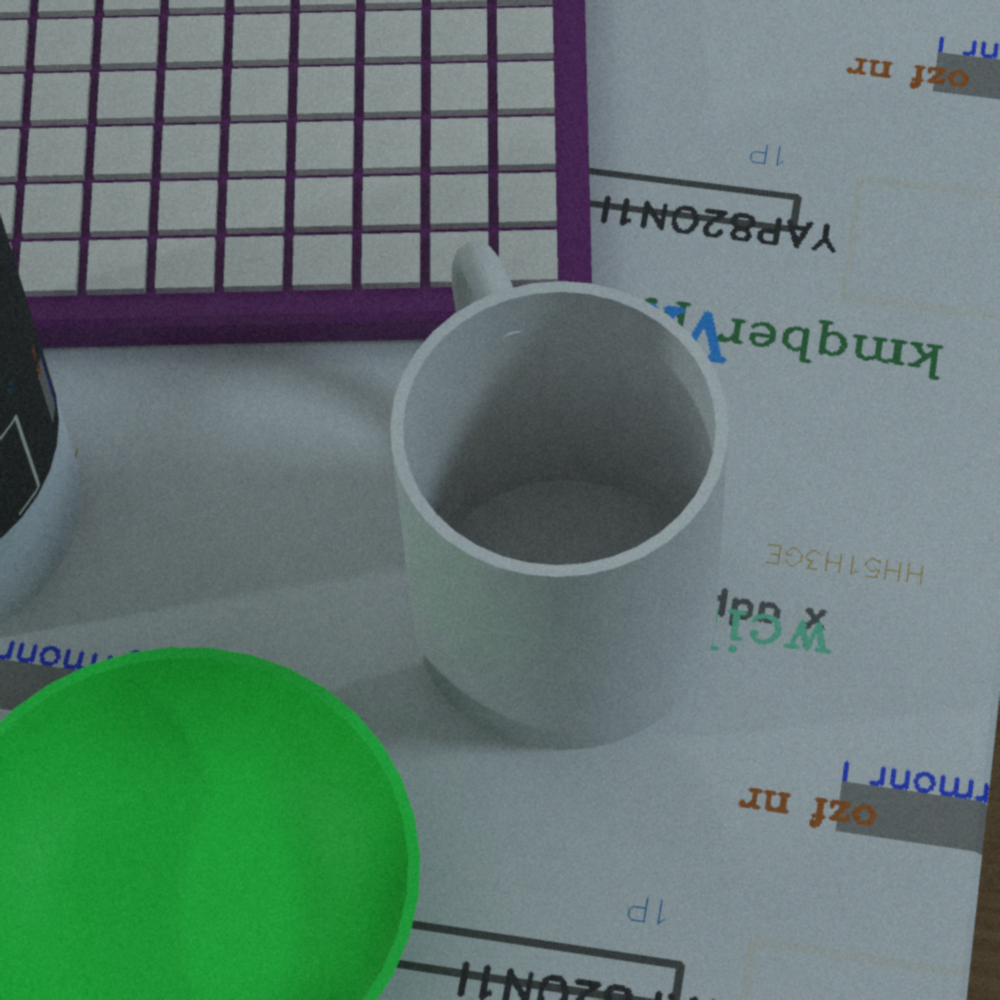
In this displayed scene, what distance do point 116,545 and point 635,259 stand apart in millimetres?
167

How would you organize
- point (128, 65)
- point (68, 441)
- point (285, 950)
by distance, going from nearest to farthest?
point (285, 950) → point (68, 441) → point (128, 65)

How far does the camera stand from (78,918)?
2.675ft

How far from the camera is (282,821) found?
2.707ft

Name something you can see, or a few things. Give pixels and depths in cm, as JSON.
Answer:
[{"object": "mug", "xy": [560, 479], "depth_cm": 86.9}]

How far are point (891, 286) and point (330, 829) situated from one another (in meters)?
0.225

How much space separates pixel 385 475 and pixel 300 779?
0.316ft

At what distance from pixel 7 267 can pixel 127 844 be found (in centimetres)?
15.5

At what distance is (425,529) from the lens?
761 millimetres

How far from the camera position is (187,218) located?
35.34 inches

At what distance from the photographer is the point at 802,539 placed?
864 millimetres

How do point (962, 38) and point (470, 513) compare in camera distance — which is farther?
point (962, 38)

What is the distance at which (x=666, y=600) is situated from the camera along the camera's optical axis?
779 mm

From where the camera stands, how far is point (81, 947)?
812mm

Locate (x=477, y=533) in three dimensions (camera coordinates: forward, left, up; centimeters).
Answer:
(86.3, 0.6, -0.9)

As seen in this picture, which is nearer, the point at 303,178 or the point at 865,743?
the point at 865,743

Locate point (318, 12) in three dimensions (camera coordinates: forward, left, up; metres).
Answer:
(0.933, 0.053, 0.141)

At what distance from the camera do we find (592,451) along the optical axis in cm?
85.4
